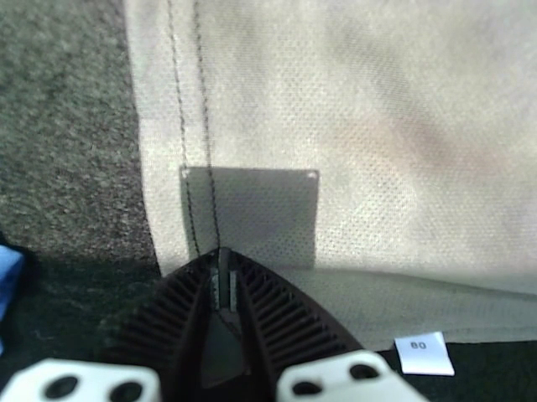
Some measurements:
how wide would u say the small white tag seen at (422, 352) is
1.9 cm.

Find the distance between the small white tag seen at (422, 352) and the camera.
14.1 cm.

